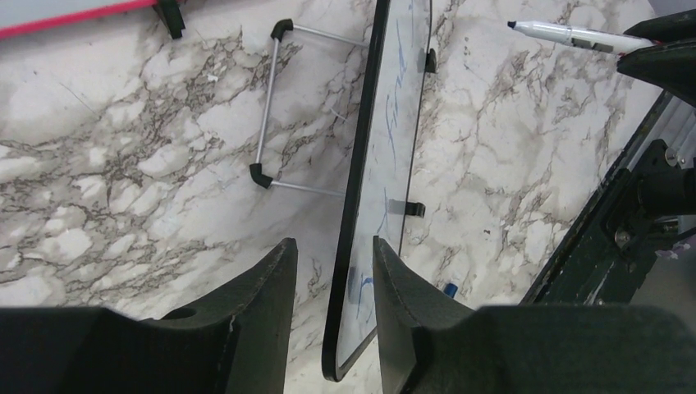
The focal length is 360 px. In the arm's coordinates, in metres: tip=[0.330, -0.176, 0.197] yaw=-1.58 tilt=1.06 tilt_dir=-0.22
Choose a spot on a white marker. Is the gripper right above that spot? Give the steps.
White marker: at (579, 37)
Where the gripper would land: (334, 245)
Error right in the picture ≈ 0.127 m
Error up in the picture ≈ 0.110 m
Picture right, in the arm's axes = (cos(yaw), sin(yaw)) = (cos(-1.58), sin(-1.58)) = (-0.009, -1.000)
Picture up, in the arm's axes = (-sin(yaw), cos(yaw)) = (1.000, -0.009)
Move = error right * picture right + error up * picture up = 0.127 * (-0.009, -1.000) + 0.110 * (1.000, -0.009) = (0.109, -0.128) m
New position = tip + move = (0.330, -0.176) + (0.109, -0.128) = (0.439, -0.304) m
Distance to move = sqrt(0.109^2 + (-0.128)^2) = 0.168 m
Lined up (within 0.02 m)? 0.168 >= 0.02, so no
